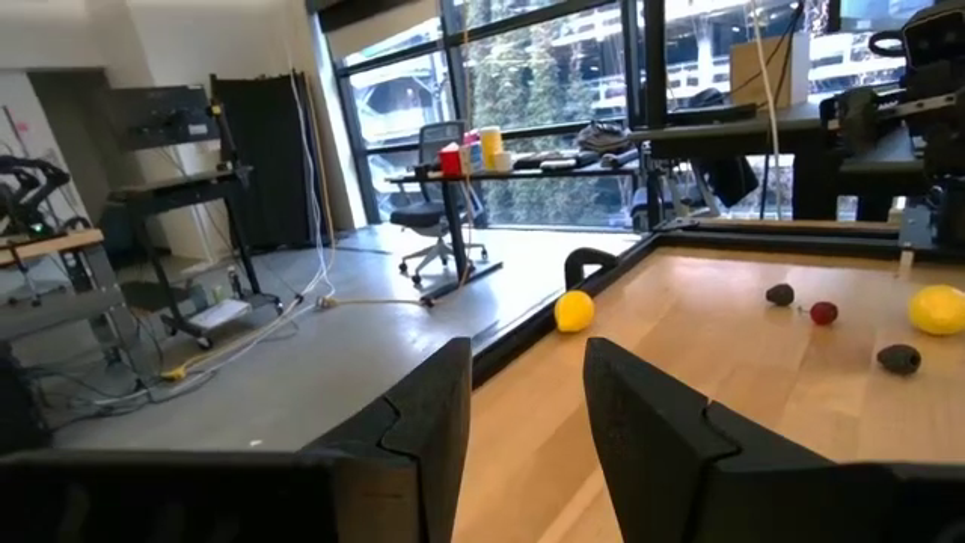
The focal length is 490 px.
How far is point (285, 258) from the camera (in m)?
3.944
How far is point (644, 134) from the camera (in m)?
1.062
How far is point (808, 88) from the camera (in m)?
1.036
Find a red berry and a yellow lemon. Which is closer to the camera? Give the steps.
Red berry: at (822, 309), depth: about 47.3 cm
Yellow lemon: at (575, 303), depth: about 52.3 cm
Compare the depths: 47.3 < 52.3
Closer: red berry
